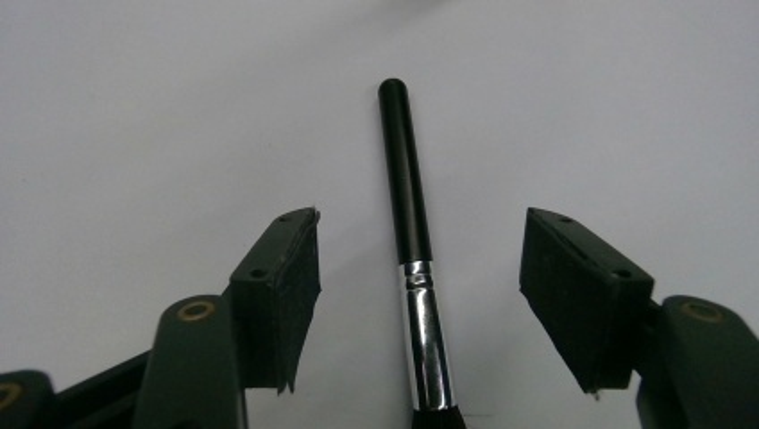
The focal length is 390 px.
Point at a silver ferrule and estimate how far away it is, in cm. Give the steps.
Location: (425, 347)
Edges: (407, 338), (443, 333)
Size in the image = sqrt((443 - 407)**2 + (338 - 333)**2) = 36 px
True size ~ 1.2 cm
Distance = focal length * true size / size in the image = 390 * 1.2 / 36 = 13.0 cm
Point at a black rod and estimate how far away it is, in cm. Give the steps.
Location: (409, 218)
Edges: (389, 172), (418, 168)
Size in the image = sqrt((418 - 389)**2 + (172 - 168)**2) = 29 px
True size ~ 1.1 cm
Distance = focal length * true size / size in the image = 390 * 1.1 / 29 = 14.8 cm
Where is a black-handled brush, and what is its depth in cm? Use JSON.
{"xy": [435, 408], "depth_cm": 11.9}
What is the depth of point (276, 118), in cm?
15.8
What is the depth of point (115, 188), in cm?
15.1
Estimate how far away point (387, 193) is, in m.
0.149
